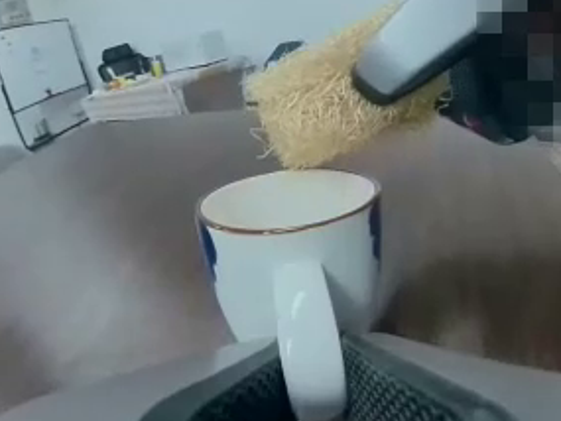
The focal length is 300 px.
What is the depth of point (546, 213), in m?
0.227
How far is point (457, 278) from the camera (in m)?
0.190
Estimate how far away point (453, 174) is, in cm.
30.9
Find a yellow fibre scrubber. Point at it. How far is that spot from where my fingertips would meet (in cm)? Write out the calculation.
Where the fingertips would meet: pixel (332, 324), depth ≈ 11.0 cm
Yellow fibre scrubber: pixel (315, 117), depth ≈ 11.6 cm
Forward = object depth − fingertip depth = 11.6 − 11.0 = 0.6 cm
Right of the fingertips ≈ -0.6 cm
Down from the fingertips ≈ -8.2 cm
Total distance = √(forward² + right² + down²) = √(0.6² + (-0.6)² + (-8.2)²) = 8.2 cm
